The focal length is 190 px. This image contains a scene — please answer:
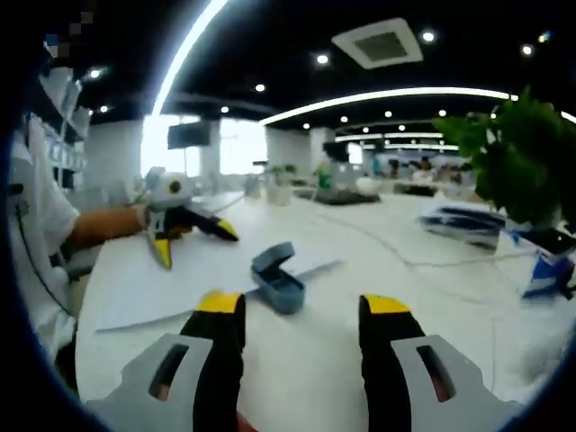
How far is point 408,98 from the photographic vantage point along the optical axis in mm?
3488

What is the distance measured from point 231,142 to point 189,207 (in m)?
4.905

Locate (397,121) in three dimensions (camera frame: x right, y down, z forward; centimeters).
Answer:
(275.8, -248.2, 442.2)

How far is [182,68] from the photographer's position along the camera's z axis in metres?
2.185

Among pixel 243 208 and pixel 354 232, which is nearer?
pixel 354 232

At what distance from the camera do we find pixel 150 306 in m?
0.125

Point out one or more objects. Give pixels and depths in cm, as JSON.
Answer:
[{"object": "blue punch", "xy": [277, 277], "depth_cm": 17.6}, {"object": "white paper", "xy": [170, 274], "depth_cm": 18.9}]

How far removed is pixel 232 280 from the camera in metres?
0.195

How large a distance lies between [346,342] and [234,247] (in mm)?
228

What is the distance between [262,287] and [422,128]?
627.5 centimetres

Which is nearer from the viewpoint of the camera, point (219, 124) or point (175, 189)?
point (175, 189)

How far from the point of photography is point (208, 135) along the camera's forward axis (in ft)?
6.573

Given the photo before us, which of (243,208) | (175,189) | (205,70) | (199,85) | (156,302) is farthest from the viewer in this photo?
(199,85)

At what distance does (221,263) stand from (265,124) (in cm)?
580.0

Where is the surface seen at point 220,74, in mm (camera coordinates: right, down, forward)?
(-1461, -2557, 2720)

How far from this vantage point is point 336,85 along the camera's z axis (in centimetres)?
340.1

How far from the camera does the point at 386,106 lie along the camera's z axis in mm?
4168

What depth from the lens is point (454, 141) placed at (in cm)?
24.9
